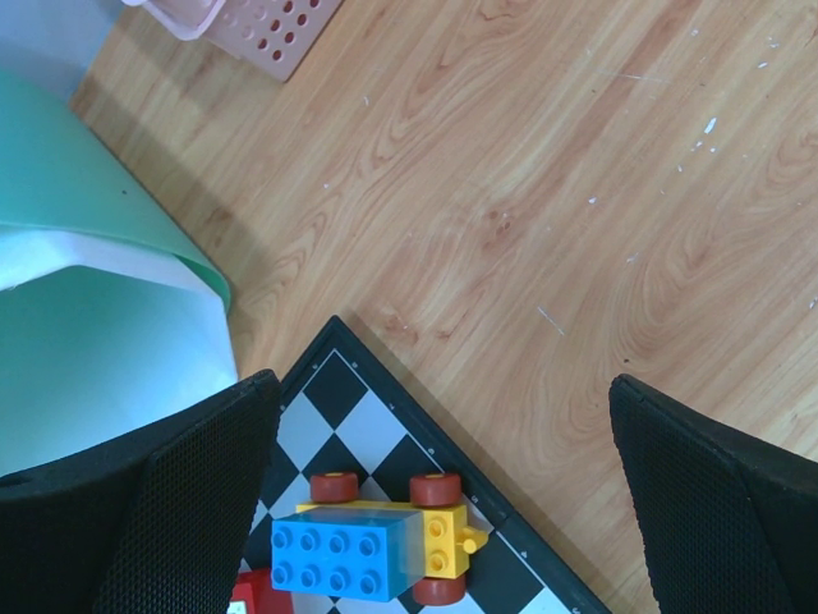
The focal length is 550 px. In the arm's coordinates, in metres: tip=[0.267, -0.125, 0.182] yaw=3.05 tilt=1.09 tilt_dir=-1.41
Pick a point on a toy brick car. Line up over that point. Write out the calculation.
Toy brick car: at (354, 549)
Where the gripper would land: (576, 393)
Offset right in the picture ≈ -0.081 m
Offset up in the picture ≈ -0.072 m
Picture right, in the arm's axes = (cos(yaw), sin(yaw)) = (cos(3.05), sin(3.05)) = (-0.996, 0.091)
Picture up, in the arm's axes = (-sin(yaw), cos(yaw)) = (-0.091, -0.996)
Move = offset right × picture right + offset up × picture up = -0.081 × (-0.996, 0.091) + (-0.072) × (-0.091, -0.996) = (0.087, 0.064) m
Goal = tip + move = (0.267, -0.125) + (0.087, 0.064) = (0.354, -0.061) m
Distance to move = √(0.087² + 0.064²) = 0.108 m
Already lined up (within 0.02 m)? 0.108 ≥ 0.02, so no
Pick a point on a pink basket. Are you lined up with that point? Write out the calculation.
Pink basket: at (267, 31)
Where the gripper would land: (576, 393)
Offset right in the picture ≈ -0.189 m
Offset up in the picture ≈ 0.235 m
Picture right, in the arm's axes = (cos(yaw), sin(yaw)) = (cos(3.05), sin(3.05)) = (-0.996, 0.091)
Picture up, in the arm's axes = (-sin(yaw), cos(yaw)) = (-0.091, -0.996)
Move = offset right × picture right + offset up × picture up = -0.189 × (-0.996, 0.091) + 0.235 × (-0.091, -0.996) = (0.167, -0.251) m
Goal = tip + move = (0.267, -0.125) + (0.167, -0.251) = (0.434, -0.376) m
Distance to move = √(0.167² + (-0.251)²) = 0.301 m
Lined up (within 0.02 m)? 0.301 ≥ 0.02, so no
